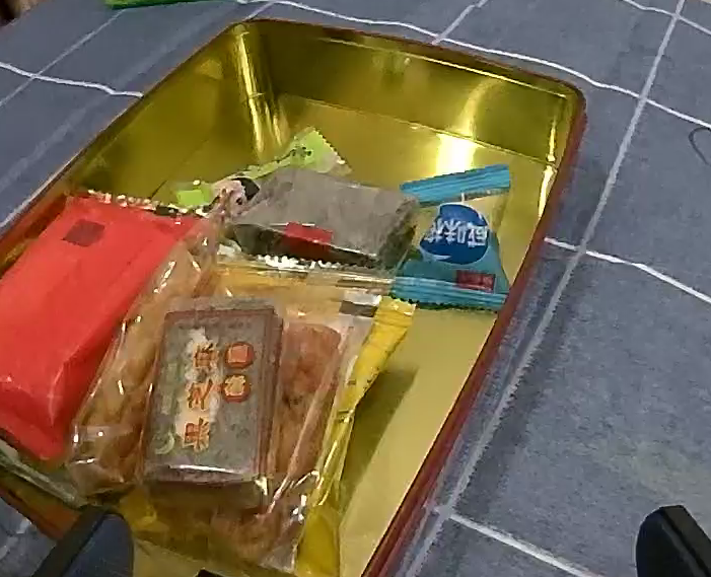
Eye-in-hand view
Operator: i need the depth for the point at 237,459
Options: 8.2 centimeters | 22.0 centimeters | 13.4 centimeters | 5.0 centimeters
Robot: 13.4 centimeters
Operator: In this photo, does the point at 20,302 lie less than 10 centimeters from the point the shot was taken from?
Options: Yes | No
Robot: No
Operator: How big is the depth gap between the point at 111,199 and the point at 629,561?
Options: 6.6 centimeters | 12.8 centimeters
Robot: 6.6 centimeters
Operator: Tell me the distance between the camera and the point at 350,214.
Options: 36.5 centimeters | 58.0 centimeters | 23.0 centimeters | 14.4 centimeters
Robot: 23.0 centimeters
